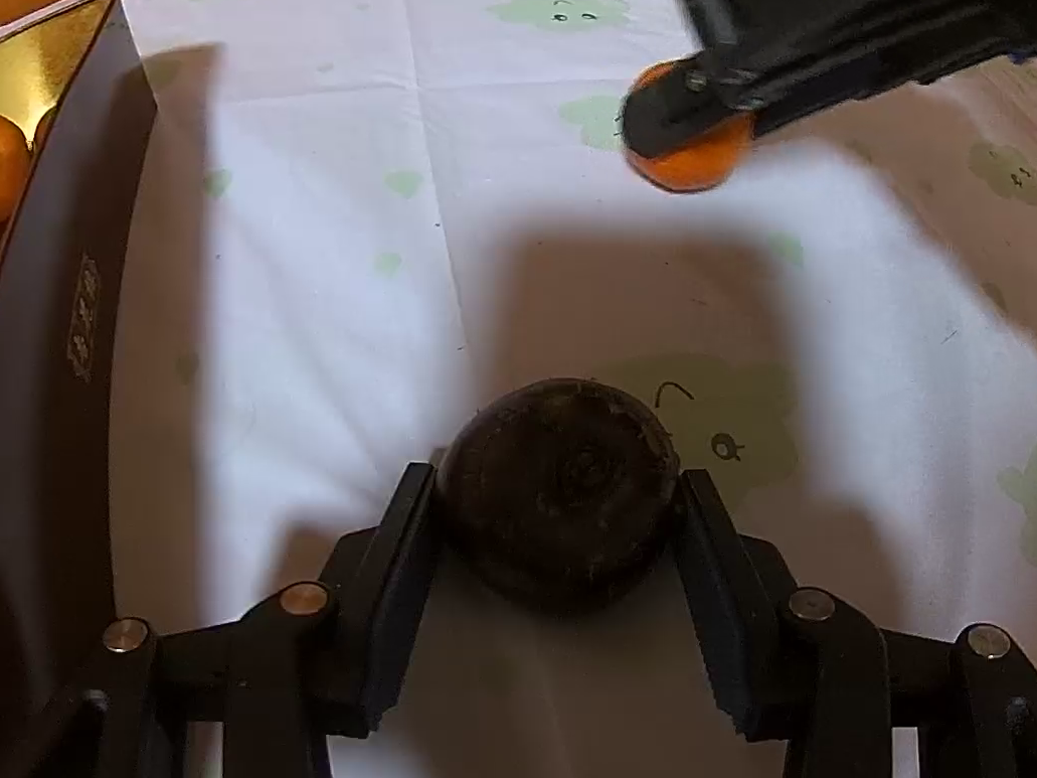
Compare the depth of the dark round fruit at column 556, row 488 and the cloth; which is closer to the camera?
Answer:
the dark round fruit
Does the dark round fruit at column 556, row 488 fit in 0.03 meters of space side to side? Answer yes or no.
Answer:
no
